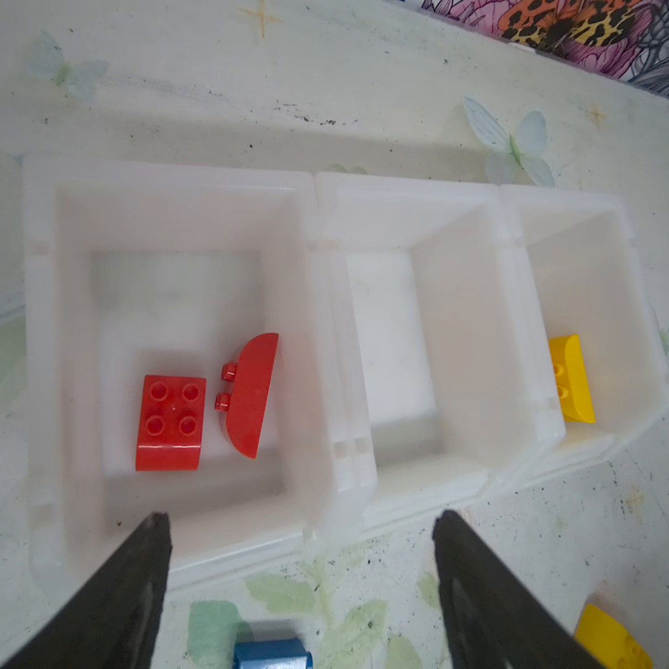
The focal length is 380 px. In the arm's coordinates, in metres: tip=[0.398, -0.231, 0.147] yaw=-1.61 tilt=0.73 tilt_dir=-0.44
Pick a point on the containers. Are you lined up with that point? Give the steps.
Containers: pixel (408, 184)
Where the gripper would land, going straight down: (232, 460)
Error right in the picture ≈ 0.080 m
Error up in the picture ≈ 0.139 m
Picture right, in the arm's axes = (cos(yaw), sin(yaw)) = (cos(-1.61), sin(-1.61)) = (-0.039, -0.999)
Picture up, in the arm's axes = (-sin(yaw), cos(yaw)) = (0.999, -0.039)
Move = error right * picture right + error up * picture up = 0.080 * (-0.039, -0.999) + 0.139 * (0.999, -0.039) = (0.136, -0.085) m
New position = tip + move = (0.398, -0.231) + (0.136, -0.085) = (0.534, -0.316) m
Length of the move = sqrt(0.136^2 + (-0.085)^2) = 0.160 m
Lined up (within 0.02 m)? 0.160 >= 0.02, so no
